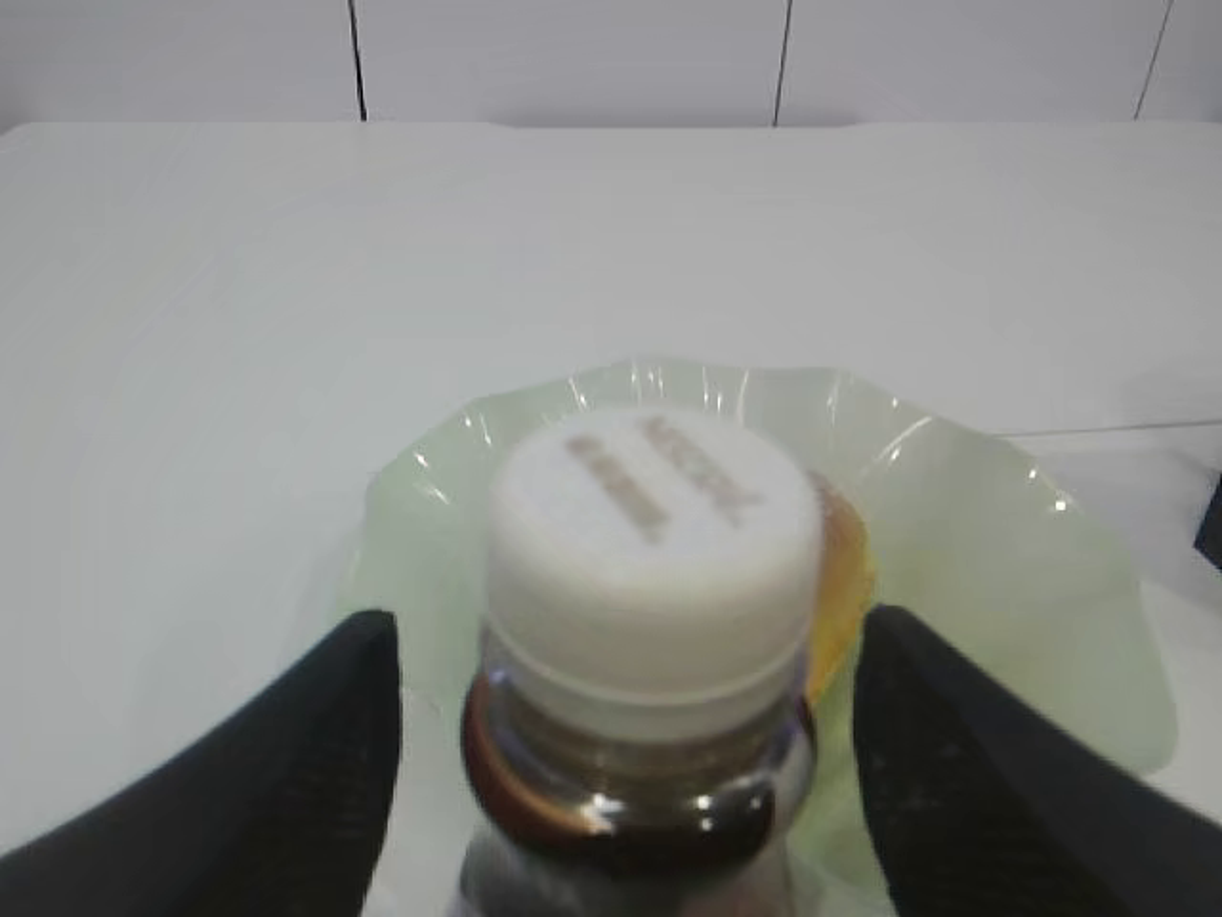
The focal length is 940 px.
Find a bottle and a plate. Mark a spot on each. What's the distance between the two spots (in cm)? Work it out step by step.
Bottle: at (638, 730), depth: about 8.3 cm
Plate: at (986, 549), depth: about 29.5 cm
Difference in the image plane: about 11.5 cm
Depth difference = 29.5 - 8.3 = 21.2 cm
Distance = sqrt(difference in the image plane^2 + depth difference^2) = sqrt(11.5^2 + 21.2^2) = 24.1 cm
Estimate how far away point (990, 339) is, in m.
0.521
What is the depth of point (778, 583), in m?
0.082
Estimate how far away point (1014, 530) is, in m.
0.291
